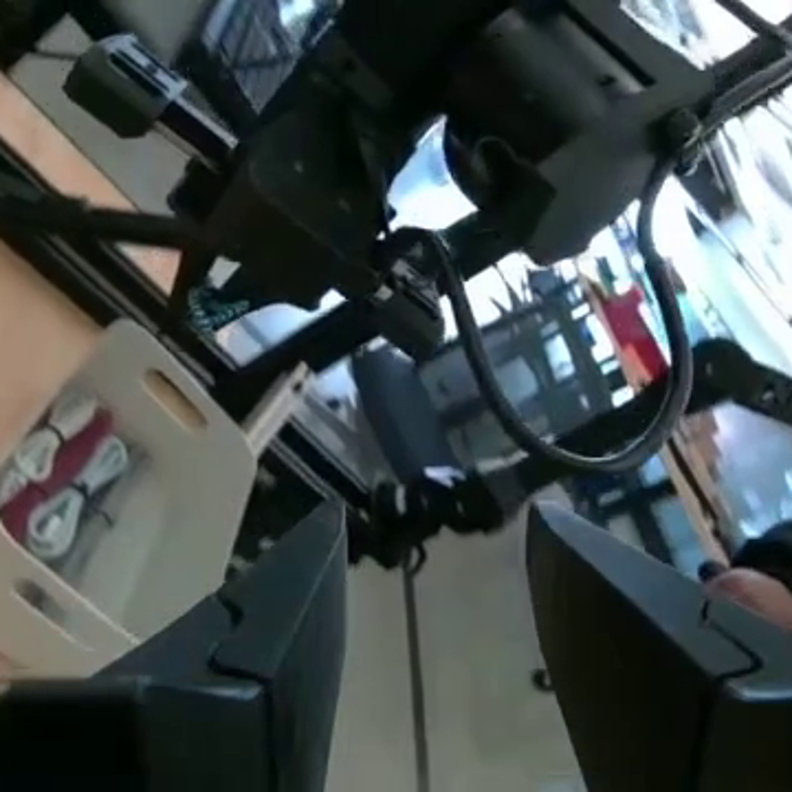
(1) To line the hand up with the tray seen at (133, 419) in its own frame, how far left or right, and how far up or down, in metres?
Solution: The gripper should go 0.17 m left and 0.12 m down.
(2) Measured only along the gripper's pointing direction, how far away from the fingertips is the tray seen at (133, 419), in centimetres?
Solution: Approx. 36 cm.
